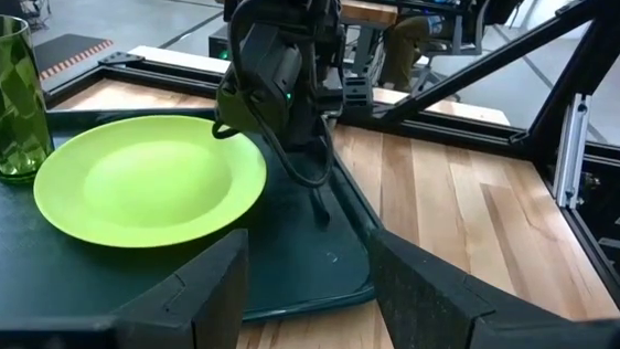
Query: What's the straight-line gap from fingertip to the thin dark spoon at (318,201)? No need to be exact. Don't use digits.
Result: thirty-one centimetres
